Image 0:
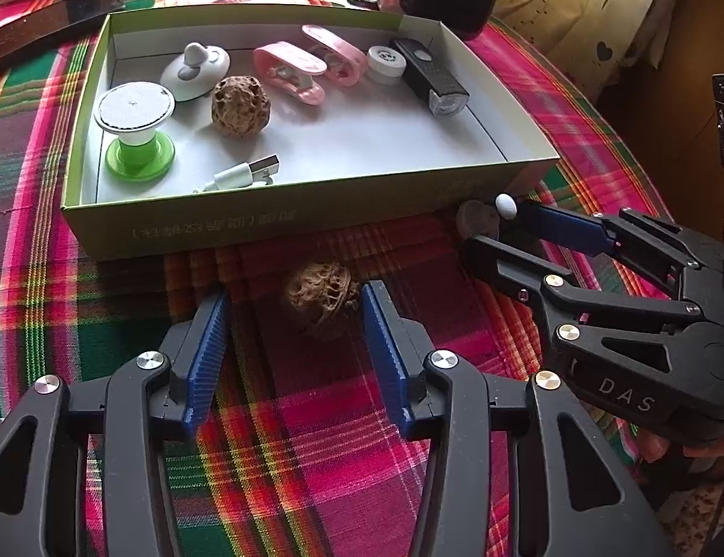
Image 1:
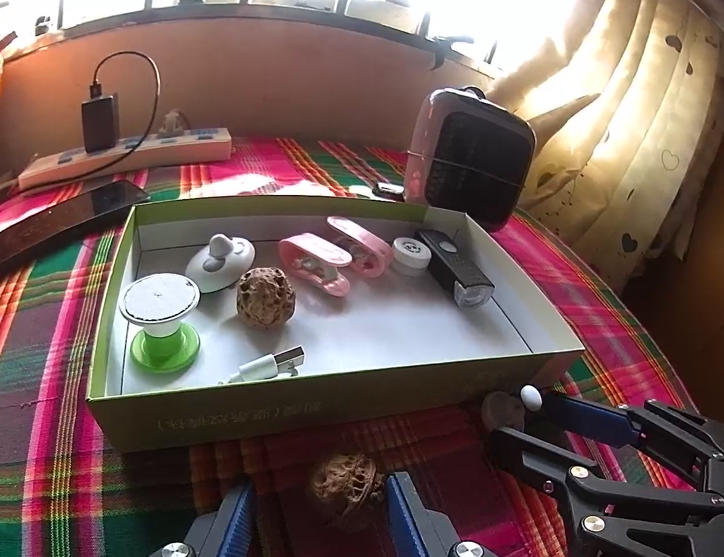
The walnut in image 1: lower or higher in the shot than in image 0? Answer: Lower
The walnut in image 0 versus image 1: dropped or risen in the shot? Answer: Risen
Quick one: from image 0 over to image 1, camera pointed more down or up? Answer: Up
